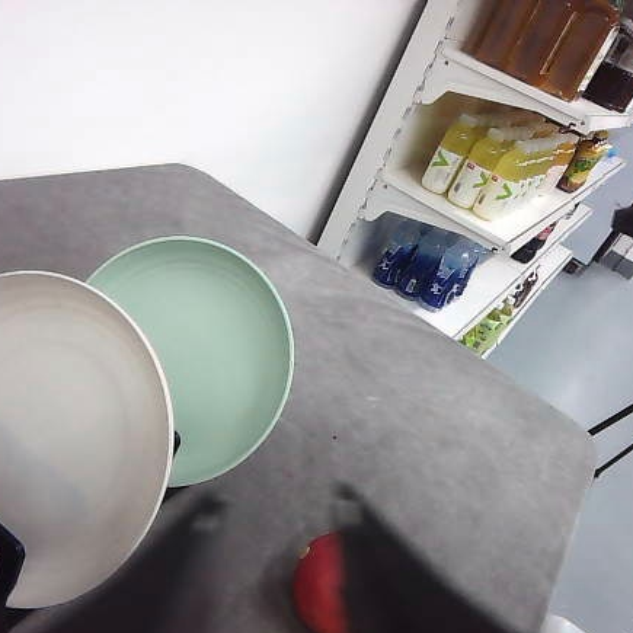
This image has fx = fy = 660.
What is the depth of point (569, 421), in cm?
91.9
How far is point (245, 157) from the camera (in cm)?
133.8
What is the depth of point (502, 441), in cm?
81.2
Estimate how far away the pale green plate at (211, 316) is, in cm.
55.3
